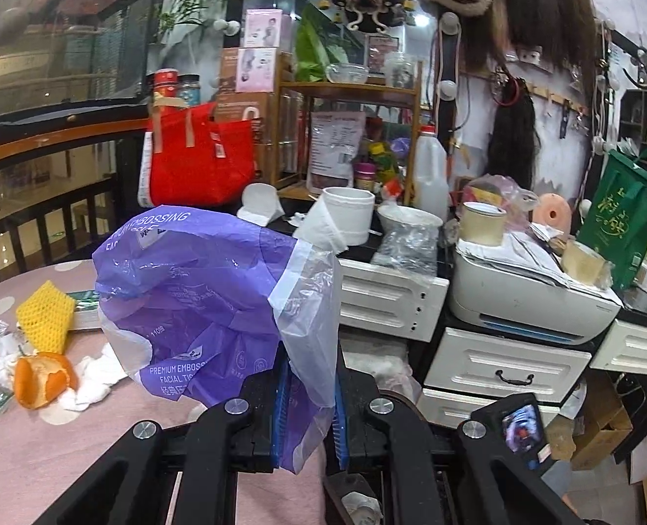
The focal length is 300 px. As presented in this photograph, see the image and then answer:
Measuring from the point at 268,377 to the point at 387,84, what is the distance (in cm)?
69.6

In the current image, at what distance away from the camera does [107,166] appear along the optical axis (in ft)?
3.685

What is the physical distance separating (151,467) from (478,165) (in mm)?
954

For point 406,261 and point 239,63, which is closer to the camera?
point 406,261

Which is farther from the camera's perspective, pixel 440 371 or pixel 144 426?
pixel 440 371

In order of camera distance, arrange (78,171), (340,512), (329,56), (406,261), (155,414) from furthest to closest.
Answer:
(78,171), (329,56), (406,261), (340,512), (155,414)

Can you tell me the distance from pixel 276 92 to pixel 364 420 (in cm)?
72.1

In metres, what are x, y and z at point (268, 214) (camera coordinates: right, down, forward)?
(-0.116, -0.104, 0.635)

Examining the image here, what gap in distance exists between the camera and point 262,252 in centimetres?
11.1

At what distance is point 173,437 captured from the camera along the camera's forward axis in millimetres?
66

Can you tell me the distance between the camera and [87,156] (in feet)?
3.276

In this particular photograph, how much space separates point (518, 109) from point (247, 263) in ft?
2.898

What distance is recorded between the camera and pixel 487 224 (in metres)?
0.530

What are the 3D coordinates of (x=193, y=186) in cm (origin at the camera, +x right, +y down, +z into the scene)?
(-30.8, -18.4, 65.7)

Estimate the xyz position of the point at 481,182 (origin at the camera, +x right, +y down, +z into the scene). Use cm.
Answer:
(38.4, -19.6, 64.2)

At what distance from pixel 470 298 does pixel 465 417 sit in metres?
0.359

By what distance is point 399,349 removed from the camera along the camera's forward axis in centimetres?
67.3

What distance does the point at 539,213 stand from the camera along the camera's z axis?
717 millimetres

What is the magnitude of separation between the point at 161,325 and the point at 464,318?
579mm

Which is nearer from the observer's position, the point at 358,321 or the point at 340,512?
the point at 340,512

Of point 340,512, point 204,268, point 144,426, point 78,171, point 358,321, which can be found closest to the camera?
point 144,426

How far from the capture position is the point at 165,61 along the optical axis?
0.939 m

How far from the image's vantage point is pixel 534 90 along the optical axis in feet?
2.090
